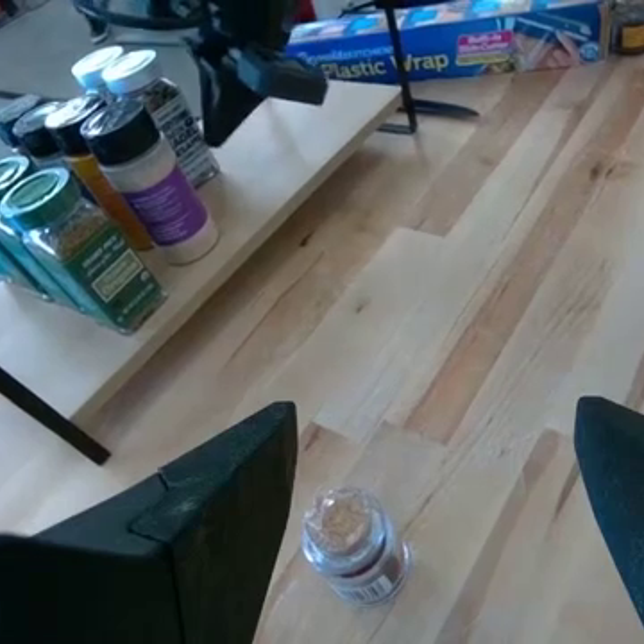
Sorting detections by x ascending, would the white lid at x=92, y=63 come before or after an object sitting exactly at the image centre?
before
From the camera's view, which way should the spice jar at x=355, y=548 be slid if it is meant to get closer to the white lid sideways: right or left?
left
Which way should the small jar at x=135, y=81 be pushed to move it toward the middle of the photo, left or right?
right
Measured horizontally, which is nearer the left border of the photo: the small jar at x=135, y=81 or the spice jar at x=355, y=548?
the small jar
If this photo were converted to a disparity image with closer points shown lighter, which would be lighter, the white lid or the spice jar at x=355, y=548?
the spice jar
